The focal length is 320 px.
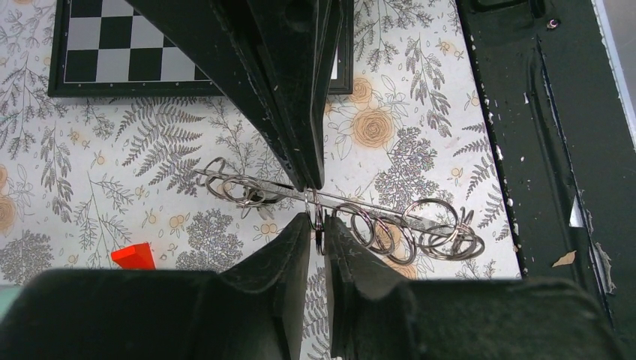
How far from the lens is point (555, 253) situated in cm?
29.5

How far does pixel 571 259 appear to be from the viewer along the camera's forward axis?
0.29 meters

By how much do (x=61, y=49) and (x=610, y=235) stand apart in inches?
22.49

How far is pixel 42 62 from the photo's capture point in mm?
361

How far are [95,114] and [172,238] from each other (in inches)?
6.46

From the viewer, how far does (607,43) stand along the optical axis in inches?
12.13

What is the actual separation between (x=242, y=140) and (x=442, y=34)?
23.1 centimetres

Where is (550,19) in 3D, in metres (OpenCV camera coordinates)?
(0.227, -0.162, 0.313)

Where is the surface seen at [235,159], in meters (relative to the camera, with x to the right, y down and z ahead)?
(-0.086, -0.025, 0.331)

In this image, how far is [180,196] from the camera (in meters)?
0.33

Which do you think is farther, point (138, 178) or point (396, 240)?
point (138, 178)

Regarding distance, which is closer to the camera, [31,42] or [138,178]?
[138,178]

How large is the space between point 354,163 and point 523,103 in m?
0.17

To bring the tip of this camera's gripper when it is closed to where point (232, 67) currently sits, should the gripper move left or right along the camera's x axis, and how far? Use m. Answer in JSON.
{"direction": "left", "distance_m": 0.023}

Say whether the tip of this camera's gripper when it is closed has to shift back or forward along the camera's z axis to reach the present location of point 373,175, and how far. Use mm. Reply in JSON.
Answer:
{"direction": "forward", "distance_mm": 168}

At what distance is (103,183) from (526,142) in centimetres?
43.2

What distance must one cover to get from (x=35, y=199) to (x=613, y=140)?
23.14 inches

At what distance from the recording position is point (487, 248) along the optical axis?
0.30 metres

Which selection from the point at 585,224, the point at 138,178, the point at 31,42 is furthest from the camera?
the point at 31,42

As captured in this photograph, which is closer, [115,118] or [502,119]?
[502,119]

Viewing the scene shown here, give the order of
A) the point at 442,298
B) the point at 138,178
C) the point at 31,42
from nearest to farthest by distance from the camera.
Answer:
the point at 442,298 < the point at 138,178 < the point at 31,42

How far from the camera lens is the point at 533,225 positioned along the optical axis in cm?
30.0

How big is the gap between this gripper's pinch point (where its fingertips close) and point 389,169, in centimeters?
18.5

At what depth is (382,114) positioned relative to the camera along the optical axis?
0.32 meters

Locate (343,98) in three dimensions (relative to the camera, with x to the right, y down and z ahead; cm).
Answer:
(2.4, -8.6, 32.8)

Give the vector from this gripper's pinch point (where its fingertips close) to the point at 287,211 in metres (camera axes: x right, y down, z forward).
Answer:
(-0.030, 0.009, 0.172)

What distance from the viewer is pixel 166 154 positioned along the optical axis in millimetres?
338
